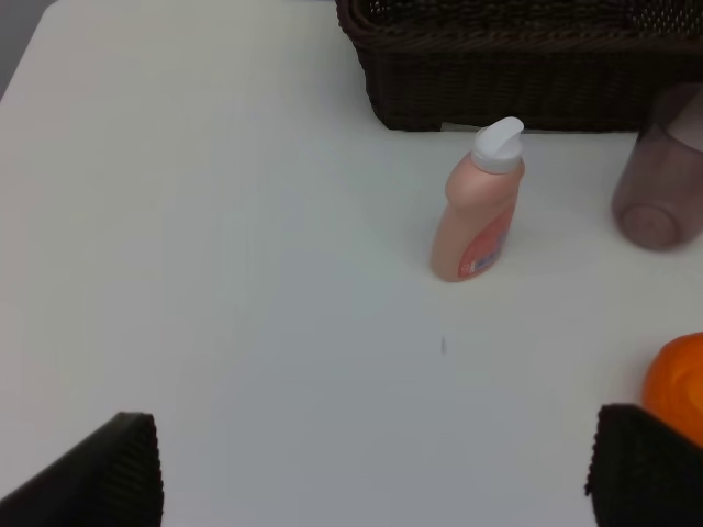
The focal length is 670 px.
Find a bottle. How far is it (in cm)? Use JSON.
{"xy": [484, 181], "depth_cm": 39.7}
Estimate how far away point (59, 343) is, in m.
0.428
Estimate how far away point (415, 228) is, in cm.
49.6
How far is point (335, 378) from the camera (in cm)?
41.5
